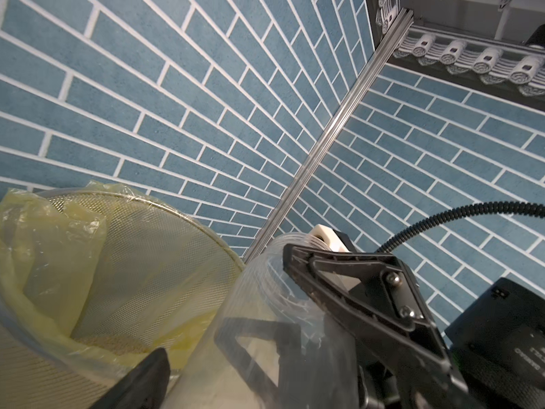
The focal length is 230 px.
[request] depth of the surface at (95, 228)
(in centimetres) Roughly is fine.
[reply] 27 cm
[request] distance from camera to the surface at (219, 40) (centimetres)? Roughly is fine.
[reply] 42 cm
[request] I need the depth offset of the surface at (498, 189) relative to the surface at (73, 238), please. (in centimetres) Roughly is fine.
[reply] 26 cm
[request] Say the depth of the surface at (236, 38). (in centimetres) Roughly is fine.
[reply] 43 cm
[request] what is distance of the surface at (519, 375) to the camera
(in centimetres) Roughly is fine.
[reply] 11 cm
